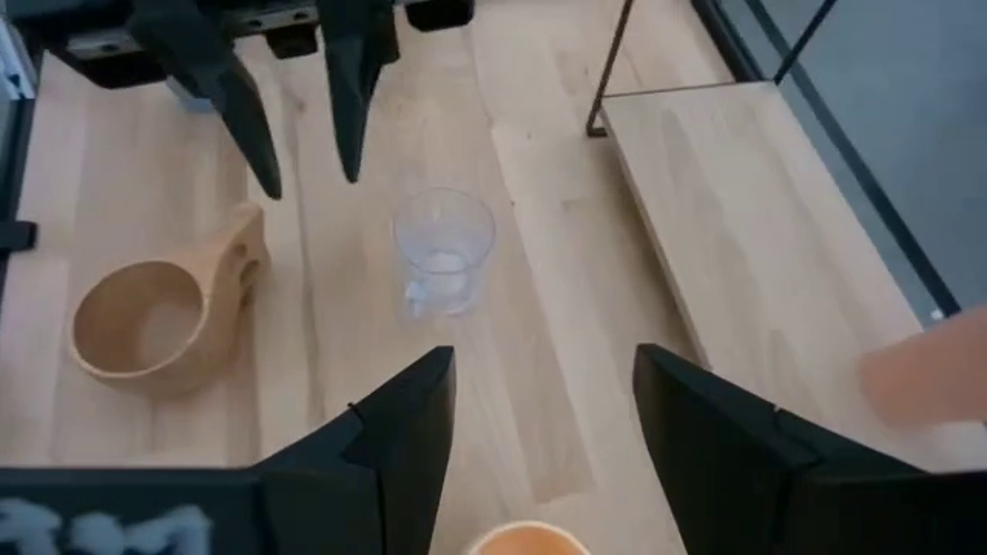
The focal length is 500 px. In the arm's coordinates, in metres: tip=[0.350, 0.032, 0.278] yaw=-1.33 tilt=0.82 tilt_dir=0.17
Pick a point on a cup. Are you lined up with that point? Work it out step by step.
Cup: at (443, 221)
Going straight down, the gripper lands at: (484, 475)
Gap right in the image ≈ -0.039 m
Gap up in the image ≈ 0.215 m
Image right, in the arm's axes = (cos(yaw), sin(yaw)) = (cos(-1.33), sin(-1.33)) = (0.238, -0.971)
Image up, in the arm's axes = (-sin(yaw), cos(yaw)) = (0.971, 0.238)
Move = gap right × image right + gap up × image up = -0.039 × (0.238, -0.971) + 0.215 × (0.971, 0.238) = (0.199, 0.089) m
Goal = tip + move = (0.350, 0.032) + (0.199, 0.089) = (0.549, 0.121) m
Distance to move = √(0.199² + 0.089²) = 0.218 m
Lined up (within 0.02 m)? 0.218 ≥ 0.02, so no
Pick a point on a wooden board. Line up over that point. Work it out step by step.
Wooden board: at (793, 306)
Going straight down, the gripper lands at: (484, 475)
Gap right in the image ≈ 0.247 m
Gap up in the image ≈ 0.125 m
Image right, in the arm's axes = (cos(yaw), sin(yaw)) = (cos(-1.33), sin(-1.33)) = (0.238, -0.971)
Image up, in the arm's axes = (-sin(yaw), cos(yaw)) = (0.971, 0.238)
Move = gap right × image right + gap up × image up = 0.247 × (0.238, -0.971) + 0.125 × (0.971, 0.238) = (0.180, -0.210) m
Goal = tip + move = (0.350, 0.032) + (0.180, -0.210) = (0.530, -0.178) m
Distance to move = √(0.180² + (-0.210)²) = 0.277 m
Already lined up (within 0.02 m)? 0.277 ≥ 0.02, so no
